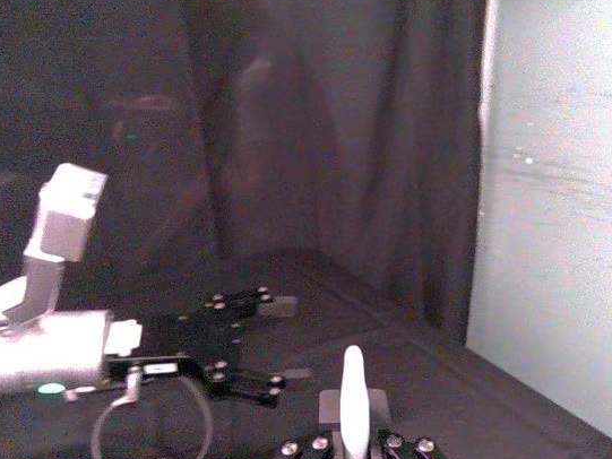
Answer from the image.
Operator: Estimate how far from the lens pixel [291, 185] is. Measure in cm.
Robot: 83.8 centimetres
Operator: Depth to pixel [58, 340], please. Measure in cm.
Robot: 32.0 centimetres
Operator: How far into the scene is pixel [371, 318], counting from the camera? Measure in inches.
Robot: 24.3 inches
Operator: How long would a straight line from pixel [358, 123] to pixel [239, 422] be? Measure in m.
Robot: 0.560 metres
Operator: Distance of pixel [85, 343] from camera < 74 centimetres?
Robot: yes
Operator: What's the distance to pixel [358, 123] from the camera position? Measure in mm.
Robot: 811 millimetres
